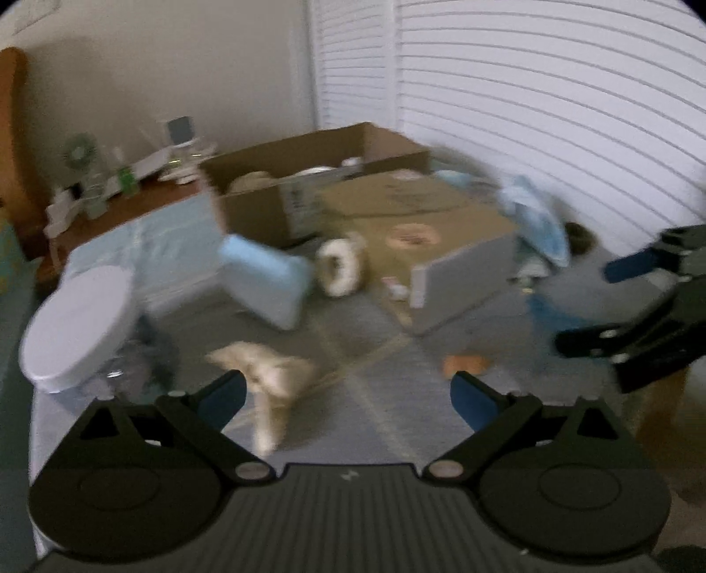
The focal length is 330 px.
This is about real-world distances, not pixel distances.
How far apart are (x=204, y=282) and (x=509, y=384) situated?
0.253 m

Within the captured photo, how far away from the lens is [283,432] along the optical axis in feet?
0.548

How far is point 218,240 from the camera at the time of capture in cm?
32.3

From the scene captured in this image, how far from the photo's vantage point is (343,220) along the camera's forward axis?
0.776 ft

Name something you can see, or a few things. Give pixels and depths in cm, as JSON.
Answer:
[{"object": "white fuzzy scrunchie", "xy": [338, 269], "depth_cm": 24.7}, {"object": "open cardboard box", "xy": [309, 176], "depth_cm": 26.3}, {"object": "crumpled cream cloth", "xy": [265, 375], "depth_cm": 17.1}, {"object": "white-lidded jar", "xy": [75, 326], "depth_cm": 14.0}]

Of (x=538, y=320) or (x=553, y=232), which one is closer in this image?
(x=538, y=320)

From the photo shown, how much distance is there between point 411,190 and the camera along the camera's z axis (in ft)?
0.795

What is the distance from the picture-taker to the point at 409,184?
254mm

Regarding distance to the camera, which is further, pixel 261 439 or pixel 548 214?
pixel 548 214

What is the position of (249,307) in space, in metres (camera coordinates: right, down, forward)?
(-0.071, 0.008, 0.224)

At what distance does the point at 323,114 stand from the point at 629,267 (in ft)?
3.050

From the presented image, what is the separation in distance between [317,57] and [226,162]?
68.7cm

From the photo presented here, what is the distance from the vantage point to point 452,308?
0.213m

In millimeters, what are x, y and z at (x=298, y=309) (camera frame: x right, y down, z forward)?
(-37, 9, 225)

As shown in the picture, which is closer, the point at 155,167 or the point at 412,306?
the point at 412,306

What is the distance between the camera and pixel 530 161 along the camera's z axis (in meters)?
0.347

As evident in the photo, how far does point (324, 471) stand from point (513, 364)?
16.9cm

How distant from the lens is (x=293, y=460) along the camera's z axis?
0.156 m
